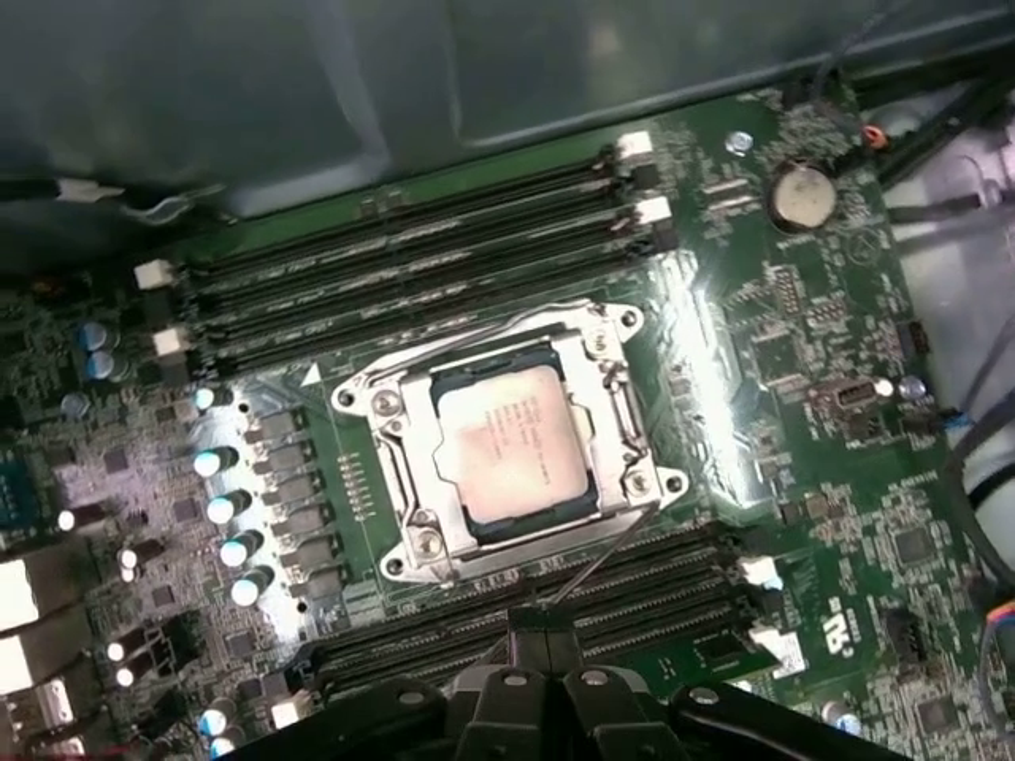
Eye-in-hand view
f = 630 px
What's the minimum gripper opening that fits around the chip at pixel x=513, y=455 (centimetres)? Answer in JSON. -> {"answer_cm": 4.4}
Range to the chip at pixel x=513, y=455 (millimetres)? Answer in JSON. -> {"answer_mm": 195}
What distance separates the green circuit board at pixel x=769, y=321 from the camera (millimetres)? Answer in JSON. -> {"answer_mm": 208}
